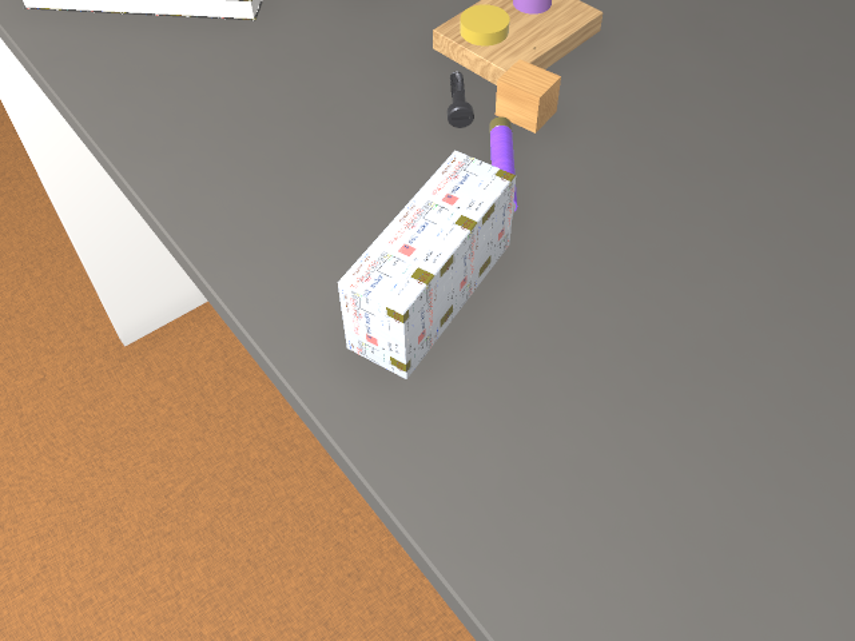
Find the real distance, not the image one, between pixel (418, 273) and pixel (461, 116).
about 9.2 inches

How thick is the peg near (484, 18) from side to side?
about 1.8 inches

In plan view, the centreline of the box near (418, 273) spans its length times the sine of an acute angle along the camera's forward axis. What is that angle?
about 58 deg

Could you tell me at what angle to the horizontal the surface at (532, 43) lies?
about 1 deg

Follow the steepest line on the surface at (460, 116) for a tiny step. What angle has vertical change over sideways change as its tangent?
about 90 deg

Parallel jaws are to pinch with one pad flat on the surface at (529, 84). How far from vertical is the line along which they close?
about 1 deg

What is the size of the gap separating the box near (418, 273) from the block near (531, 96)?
about 4.9 inches

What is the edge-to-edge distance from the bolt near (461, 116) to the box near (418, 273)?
about 4.3 inches

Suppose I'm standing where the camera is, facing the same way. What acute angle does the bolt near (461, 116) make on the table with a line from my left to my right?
about 87 deg

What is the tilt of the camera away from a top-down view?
about 37 deg

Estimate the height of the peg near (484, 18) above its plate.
about 0.5 inches

